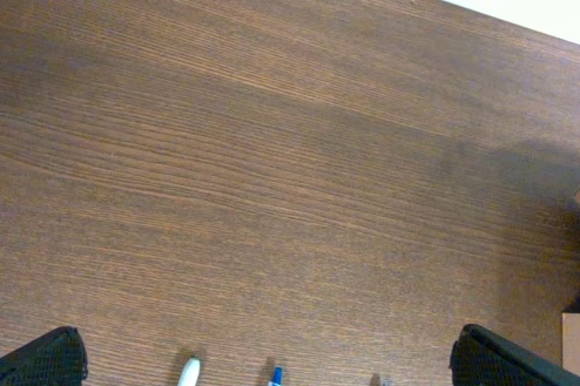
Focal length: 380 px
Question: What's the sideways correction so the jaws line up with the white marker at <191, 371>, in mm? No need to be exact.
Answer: Probably 54 millimeters left.

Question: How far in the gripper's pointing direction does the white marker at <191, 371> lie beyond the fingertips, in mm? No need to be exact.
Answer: Something like 107 millimeters.

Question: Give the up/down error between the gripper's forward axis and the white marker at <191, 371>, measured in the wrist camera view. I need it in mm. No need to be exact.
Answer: The white marker at <191, 371> is 131 millimeters down.

